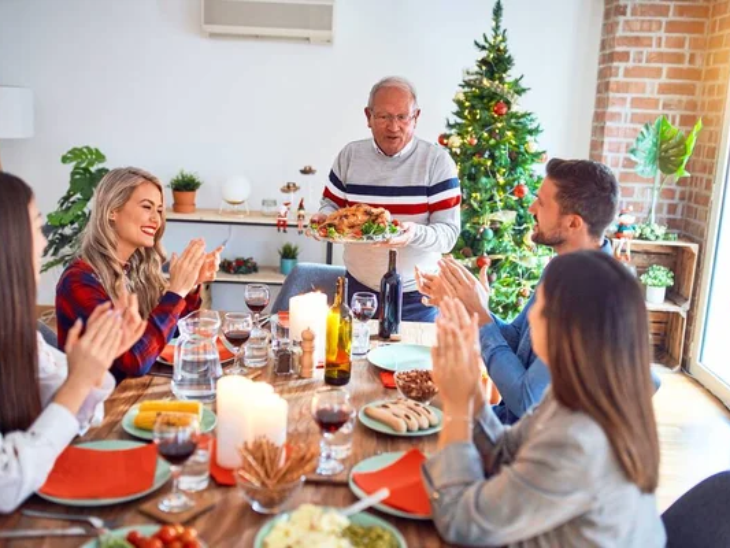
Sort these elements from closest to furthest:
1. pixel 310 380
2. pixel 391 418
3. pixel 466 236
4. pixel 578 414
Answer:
pixel 578 414, pixel 391 418, pixel 310 380, pixel 466 236

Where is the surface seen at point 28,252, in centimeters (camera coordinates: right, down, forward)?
(-66, -4, 149)

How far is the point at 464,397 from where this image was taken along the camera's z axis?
4.87 ft

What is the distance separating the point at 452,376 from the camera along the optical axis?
1.50 meters

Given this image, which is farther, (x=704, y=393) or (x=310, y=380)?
(x=704, y=393)

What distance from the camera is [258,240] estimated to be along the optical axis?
18.0 feet

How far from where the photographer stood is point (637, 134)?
16.1 ft

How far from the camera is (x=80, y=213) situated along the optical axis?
481cm

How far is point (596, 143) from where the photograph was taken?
16.6ft

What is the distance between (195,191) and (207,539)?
4.07 meters

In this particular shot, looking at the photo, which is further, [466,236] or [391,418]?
[466,236]

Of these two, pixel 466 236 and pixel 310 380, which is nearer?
pixel 310 380

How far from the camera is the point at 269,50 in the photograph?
17.0ft

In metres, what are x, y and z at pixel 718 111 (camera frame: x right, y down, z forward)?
(2.12, -0.98, 4.61)

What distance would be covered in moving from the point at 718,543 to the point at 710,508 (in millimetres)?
84

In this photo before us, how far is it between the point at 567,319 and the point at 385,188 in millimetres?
2043

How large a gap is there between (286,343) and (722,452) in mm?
2508

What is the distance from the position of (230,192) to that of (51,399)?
11.9 ft

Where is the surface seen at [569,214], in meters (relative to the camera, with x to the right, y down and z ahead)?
(0.58, -0.17, 2.18)

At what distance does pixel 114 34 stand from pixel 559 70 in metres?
3.01

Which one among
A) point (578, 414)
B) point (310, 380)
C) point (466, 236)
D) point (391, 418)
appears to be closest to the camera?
point (578, 414)

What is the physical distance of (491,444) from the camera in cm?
161

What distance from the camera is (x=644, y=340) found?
51.3 inches
